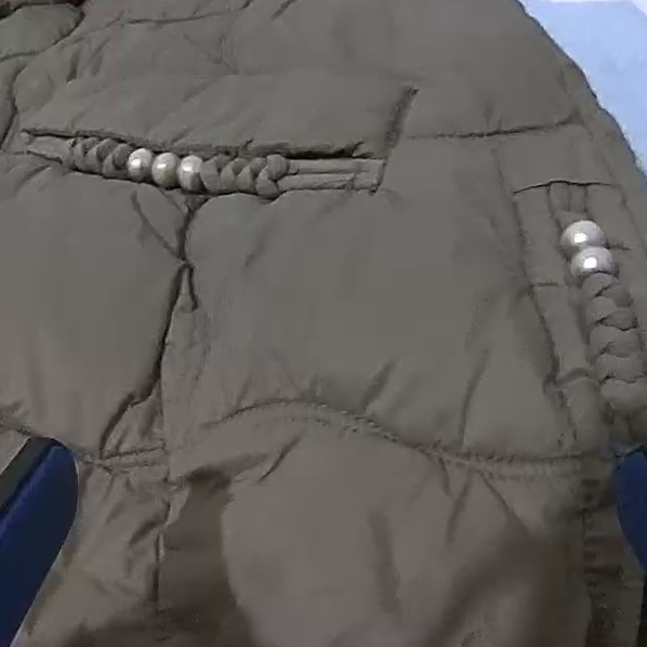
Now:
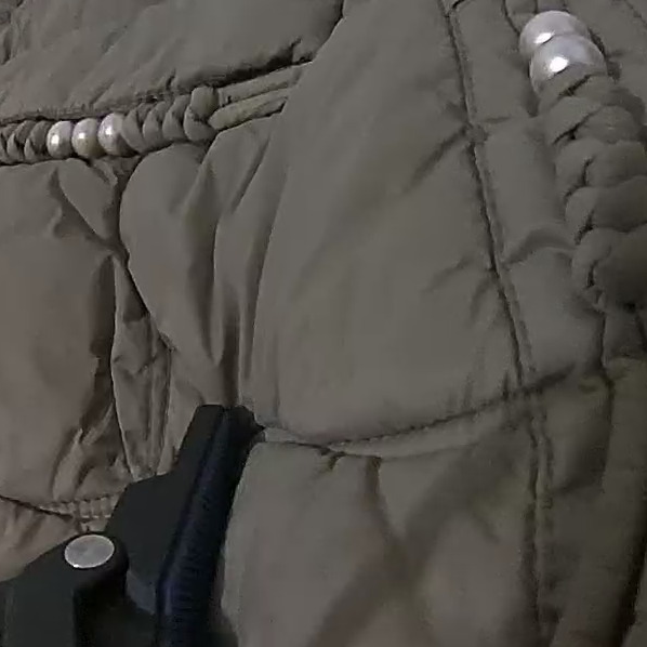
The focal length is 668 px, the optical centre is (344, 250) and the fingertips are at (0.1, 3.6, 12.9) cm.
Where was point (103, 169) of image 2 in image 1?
[175, 198]
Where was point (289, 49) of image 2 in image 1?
[354, 146]
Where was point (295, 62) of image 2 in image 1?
[356, 156]
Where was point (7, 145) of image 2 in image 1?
[87, 155]
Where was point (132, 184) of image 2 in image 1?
[200, 215]
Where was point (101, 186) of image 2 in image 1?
[173, 211]
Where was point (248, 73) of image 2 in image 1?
[317, 154]
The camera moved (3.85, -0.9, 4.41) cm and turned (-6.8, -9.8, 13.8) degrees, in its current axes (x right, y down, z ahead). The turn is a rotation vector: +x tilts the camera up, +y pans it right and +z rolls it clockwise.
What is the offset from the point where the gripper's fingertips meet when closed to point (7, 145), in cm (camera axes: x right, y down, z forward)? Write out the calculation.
Same point in image 1: (87, 155)
Lens distortion: too large to triangulate
Depth ≈ 16.9 cm
Right of the camera ≈ -9.5 cm
Down from the camera ≈ -2.9 cm
Offset = (right, down, depth) - fingertips = (-9.5, -2.9, 16.9) - (0.1, 3.6, 12.9) = (-9.6, -6.5, 4.0) cm
If I closed now, would that point be between the fingertips? no
